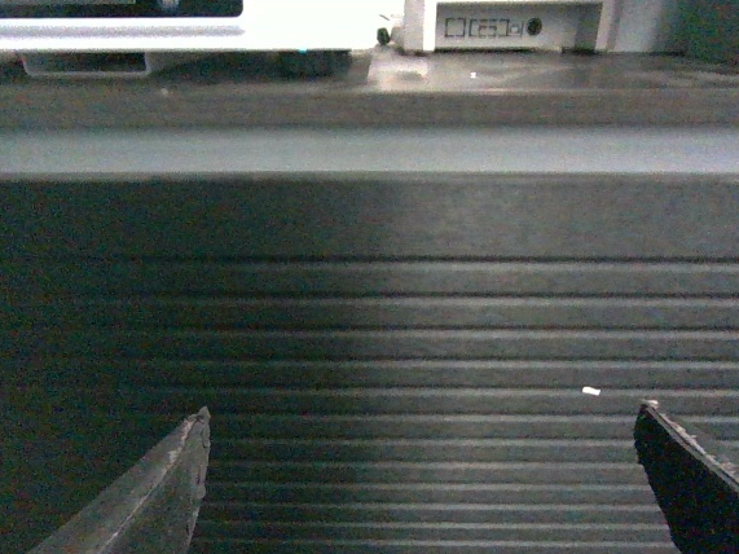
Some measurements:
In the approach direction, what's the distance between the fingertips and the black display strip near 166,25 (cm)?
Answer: 22.2 cm more.
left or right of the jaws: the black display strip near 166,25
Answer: Hmm, left.
